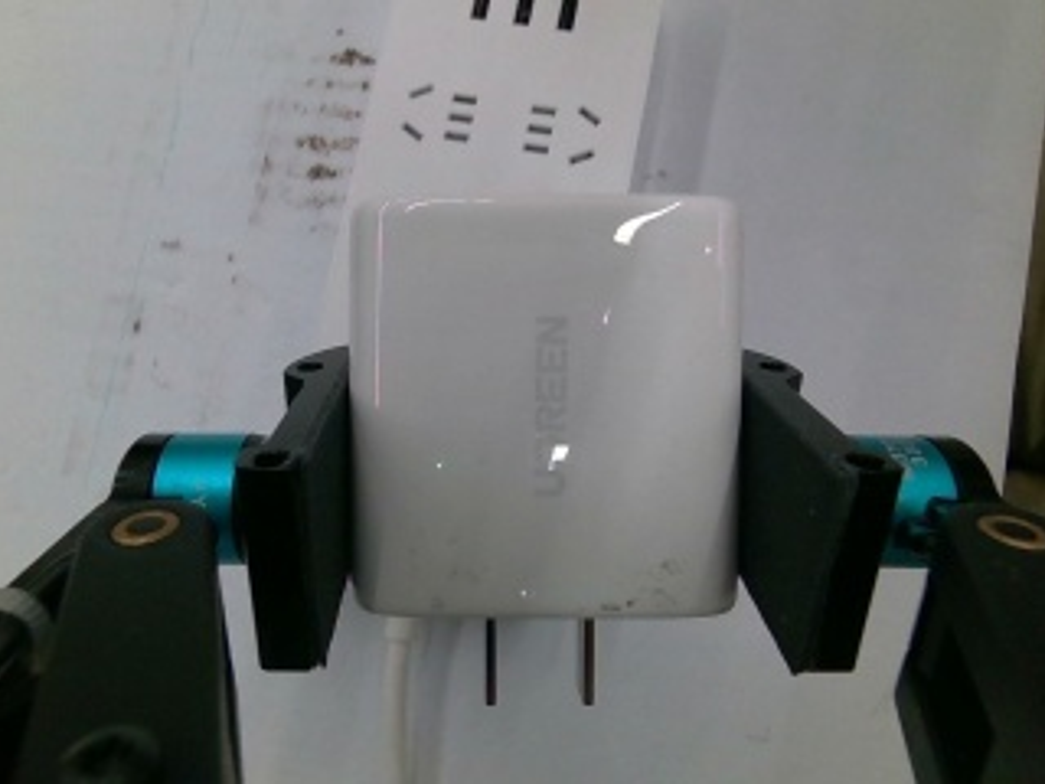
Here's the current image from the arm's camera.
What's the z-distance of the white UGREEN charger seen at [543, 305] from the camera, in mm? about 75 mm
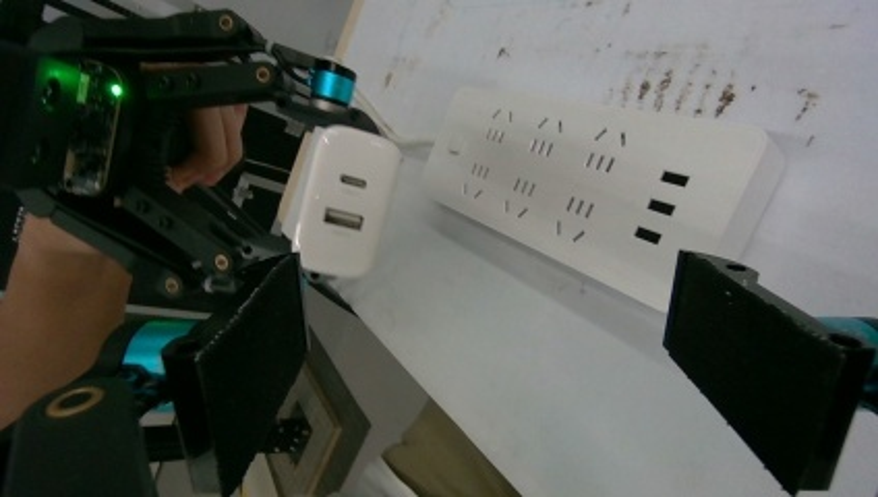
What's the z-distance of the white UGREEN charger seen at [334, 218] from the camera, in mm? about 142 mm
